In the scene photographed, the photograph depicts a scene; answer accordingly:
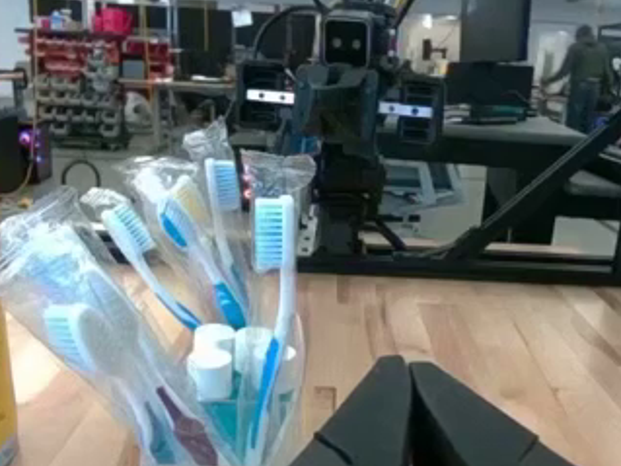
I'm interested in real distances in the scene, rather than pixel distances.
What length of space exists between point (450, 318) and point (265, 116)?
0.267m

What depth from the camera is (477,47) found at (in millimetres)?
1202

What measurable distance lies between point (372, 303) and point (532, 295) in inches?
7.36

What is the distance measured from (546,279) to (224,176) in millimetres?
520

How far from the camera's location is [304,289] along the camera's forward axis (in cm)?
69.2

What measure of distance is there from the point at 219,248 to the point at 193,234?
19 millimetres

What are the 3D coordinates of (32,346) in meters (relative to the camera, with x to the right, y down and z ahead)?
(-0.236, 0.097, 0.544)

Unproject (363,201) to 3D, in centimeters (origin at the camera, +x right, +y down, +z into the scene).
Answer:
(6.4, -3.7, 76.1)

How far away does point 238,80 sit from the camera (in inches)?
23.59

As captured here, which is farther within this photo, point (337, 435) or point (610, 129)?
point (610, 129)

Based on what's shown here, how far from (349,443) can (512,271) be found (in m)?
0.701

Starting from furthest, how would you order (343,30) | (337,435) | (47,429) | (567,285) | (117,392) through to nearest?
1. (567,285)
2. (343,30)
3. (47,429)
4. (117,392)
5. (337,435)

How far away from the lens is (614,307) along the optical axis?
0.667 metres

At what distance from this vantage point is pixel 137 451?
1.326 feet

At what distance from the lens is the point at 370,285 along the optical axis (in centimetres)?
71.2

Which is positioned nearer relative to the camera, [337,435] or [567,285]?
[337,435]

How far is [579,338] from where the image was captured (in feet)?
1.918

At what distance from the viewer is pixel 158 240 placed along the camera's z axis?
346 millimetres

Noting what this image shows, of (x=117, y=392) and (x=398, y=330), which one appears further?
(x=398, y=330)

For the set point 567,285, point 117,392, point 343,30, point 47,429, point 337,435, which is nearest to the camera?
point 337,435

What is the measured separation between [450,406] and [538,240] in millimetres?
939

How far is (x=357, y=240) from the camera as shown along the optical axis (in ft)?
2.509

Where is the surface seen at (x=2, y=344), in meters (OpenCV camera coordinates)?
(-0.180, 0.066, 0.377)
